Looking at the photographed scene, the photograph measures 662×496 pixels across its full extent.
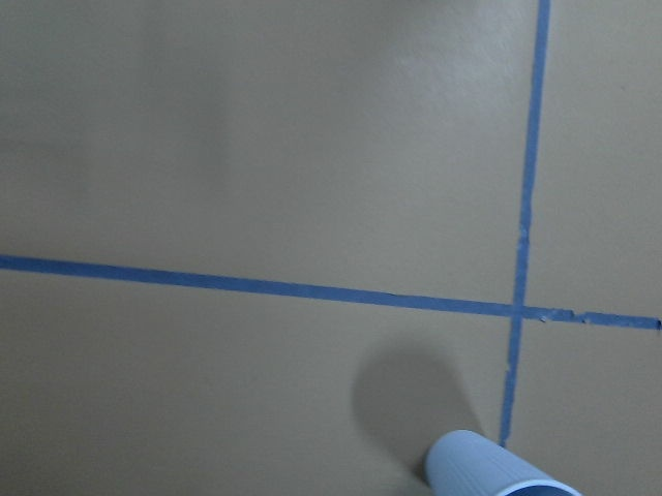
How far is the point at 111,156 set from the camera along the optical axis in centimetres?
33.4

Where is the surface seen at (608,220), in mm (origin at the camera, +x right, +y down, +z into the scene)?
(224, -24, 387)

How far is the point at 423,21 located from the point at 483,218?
156 millimetres

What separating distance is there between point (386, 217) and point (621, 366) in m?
0.232

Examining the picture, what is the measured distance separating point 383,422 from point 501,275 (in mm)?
145

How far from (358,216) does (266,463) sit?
0.195m

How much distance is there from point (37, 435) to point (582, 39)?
1.647 ft

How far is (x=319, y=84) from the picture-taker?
0.352m

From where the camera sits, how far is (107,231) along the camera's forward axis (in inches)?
13.18

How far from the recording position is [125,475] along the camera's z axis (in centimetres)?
34.1

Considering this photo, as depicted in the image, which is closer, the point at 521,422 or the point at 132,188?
the point at 132,188

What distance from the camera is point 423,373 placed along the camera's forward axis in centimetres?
36.9

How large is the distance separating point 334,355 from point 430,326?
0.077 m

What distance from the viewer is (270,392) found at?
1.160ft

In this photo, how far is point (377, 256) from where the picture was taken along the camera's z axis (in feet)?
1.188

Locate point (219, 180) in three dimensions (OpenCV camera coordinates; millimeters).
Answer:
(-80, -51, 344)

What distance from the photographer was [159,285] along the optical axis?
1.117ft

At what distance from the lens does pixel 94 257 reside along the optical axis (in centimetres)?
33.4

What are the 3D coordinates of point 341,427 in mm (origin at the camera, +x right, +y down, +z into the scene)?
(8, 133, 362)

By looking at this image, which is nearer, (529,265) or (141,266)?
(141,266)
